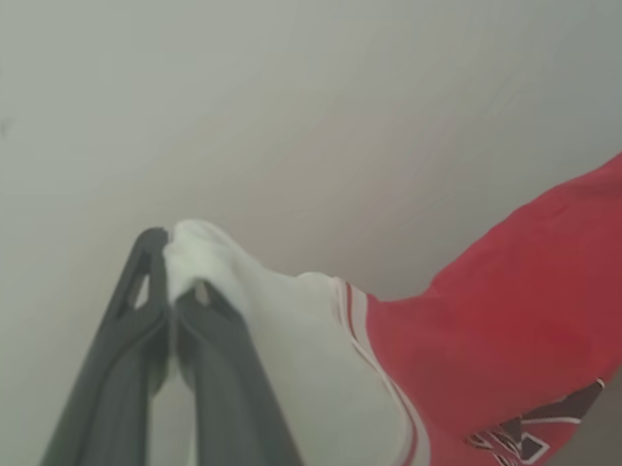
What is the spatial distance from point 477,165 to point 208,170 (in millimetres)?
232

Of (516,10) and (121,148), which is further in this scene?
(516,10)

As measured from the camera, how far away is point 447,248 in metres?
0.47

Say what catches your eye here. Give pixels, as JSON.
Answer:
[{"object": "garment", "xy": [561, 302]}]

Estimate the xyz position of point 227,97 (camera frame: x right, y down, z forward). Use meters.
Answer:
(-0.054, -0.089, 0.318)

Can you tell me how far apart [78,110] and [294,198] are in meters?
0.17

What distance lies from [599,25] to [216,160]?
339 mm

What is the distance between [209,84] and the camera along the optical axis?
315mm

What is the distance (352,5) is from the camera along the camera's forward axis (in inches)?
14.15

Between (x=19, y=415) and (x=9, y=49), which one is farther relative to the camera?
(x=19, y=415)

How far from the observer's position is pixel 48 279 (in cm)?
31.1

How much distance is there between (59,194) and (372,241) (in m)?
0.25

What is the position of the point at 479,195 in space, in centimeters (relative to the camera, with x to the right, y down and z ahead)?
(14.0, -3.3, 46.1)

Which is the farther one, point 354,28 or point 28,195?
point 354,28

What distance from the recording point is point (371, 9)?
14.41 inches

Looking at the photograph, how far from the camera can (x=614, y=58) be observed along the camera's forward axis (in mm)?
467

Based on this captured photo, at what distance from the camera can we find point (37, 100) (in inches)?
10.73

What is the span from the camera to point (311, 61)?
0.34 meters
